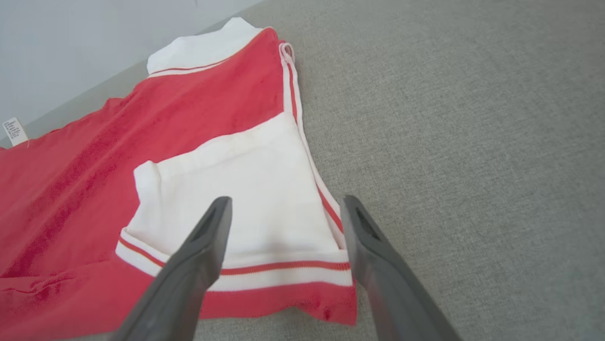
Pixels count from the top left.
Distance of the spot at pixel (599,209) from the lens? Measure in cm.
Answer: 11.6 centimetres
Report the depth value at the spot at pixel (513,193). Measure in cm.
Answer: 13.1 centimetres
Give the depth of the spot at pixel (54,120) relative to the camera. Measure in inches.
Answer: 13.9 inches
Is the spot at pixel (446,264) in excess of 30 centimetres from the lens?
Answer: no
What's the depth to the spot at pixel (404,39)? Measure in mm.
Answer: 206 millimetres
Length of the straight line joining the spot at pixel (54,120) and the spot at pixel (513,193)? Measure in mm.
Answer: 493 millimetres
